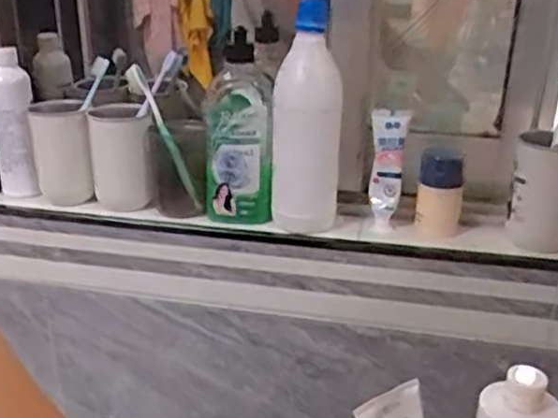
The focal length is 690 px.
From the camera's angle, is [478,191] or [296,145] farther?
[478,191]

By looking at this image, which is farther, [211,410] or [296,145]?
[211,410]

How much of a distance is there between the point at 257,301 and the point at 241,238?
0.268 feet

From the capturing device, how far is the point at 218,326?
33.76 inches

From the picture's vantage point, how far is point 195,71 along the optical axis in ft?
2.643

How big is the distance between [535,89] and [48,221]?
2.027 feet

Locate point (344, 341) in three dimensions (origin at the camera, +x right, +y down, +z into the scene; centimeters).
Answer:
(7.9, 16.1, 83.2)

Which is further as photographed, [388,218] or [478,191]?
[478,191]

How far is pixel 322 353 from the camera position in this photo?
0.841m

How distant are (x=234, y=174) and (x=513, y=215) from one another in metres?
0.331

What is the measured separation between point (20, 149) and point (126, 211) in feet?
0.515

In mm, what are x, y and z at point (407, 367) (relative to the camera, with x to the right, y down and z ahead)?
(154, 190, 824)

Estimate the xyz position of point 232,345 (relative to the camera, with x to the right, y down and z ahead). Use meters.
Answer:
(-0.058, 0.171, 0.857)

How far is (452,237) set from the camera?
0.793 m

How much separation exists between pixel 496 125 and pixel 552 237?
0.166 meters

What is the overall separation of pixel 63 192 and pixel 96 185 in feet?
0.156

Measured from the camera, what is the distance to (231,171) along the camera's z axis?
784 mm

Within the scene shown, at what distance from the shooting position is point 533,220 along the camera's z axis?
2.616 feet

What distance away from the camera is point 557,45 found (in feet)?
2.479

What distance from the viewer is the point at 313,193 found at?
2.611 feet

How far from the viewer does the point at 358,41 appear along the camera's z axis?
0.790 metres
